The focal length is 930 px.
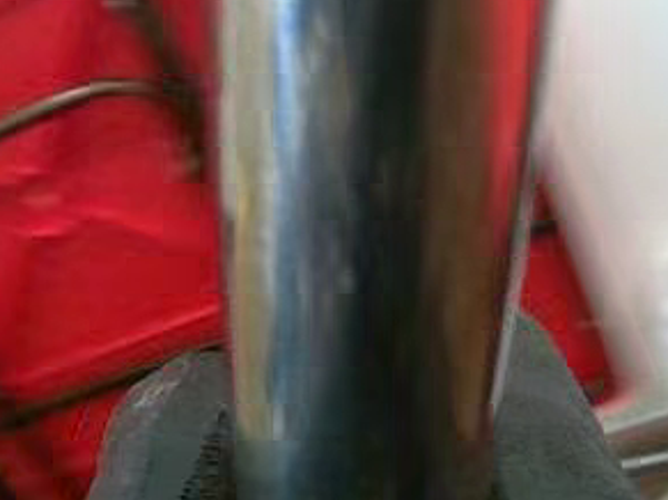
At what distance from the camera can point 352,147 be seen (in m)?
0.056

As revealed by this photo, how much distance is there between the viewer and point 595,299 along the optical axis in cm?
98.9

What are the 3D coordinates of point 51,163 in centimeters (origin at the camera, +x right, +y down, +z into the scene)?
(-26.2, -7.9, 84.1)

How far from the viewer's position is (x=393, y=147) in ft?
0.183

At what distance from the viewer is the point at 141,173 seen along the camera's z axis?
850mm

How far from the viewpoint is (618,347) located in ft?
3.390

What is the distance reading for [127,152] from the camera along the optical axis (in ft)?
2.780

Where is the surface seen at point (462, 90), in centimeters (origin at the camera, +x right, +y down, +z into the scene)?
(0.7, -0.9, 5.5)

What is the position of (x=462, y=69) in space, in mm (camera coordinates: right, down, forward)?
(7, -10, 54)

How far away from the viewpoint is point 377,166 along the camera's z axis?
0.185ft

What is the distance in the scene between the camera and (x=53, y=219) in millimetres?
871

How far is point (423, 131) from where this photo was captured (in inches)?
2.18
